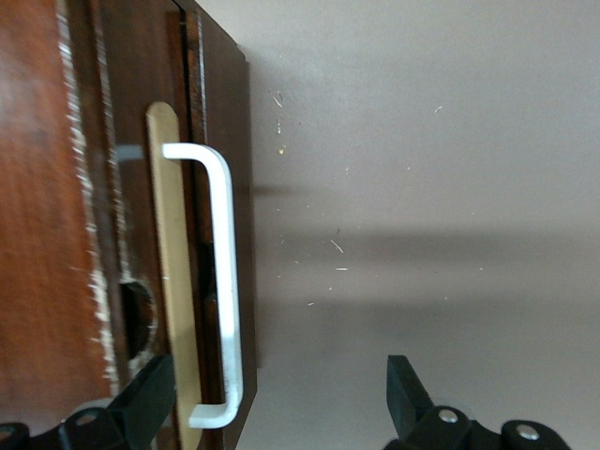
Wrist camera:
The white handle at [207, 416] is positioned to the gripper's left.
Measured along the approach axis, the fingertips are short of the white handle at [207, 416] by 1.8 inches.
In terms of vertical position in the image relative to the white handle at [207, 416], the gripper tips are further up.
